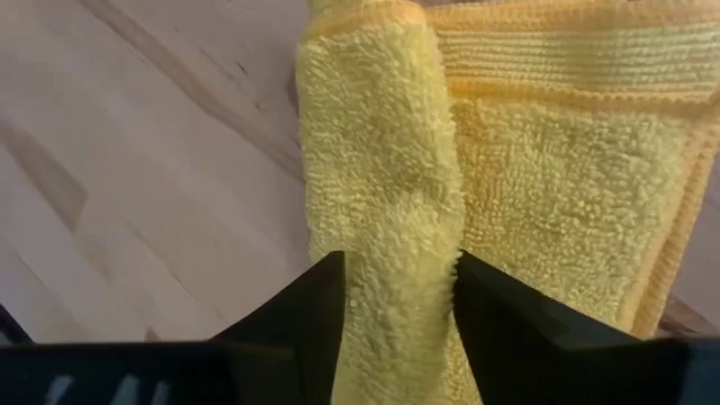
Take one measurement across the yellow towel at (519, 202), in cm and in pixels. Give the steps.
Actual size ≈ 10.9 cm
Edge pixels: (307, 202), (699, 202)
Apparent size = 699 − 307 = 392 px
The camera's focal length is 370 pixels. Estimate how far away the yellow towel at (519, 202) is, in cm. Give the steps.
Distance from the camera = focal length × actual size ÷ apparent size = 370 × 10.9 ÷ 392 = 10.3 cm
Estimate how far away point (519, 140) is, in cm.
10.4
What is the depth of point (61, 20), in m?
0.175
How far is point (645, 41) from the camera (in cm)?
9.0
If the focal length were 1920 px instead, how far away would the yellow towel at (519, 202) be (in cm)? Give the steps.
Distance from the camera = focal length × actual size ÷ apparent size = 1920 × 10.9 ÷ 392 = 53.4 cm
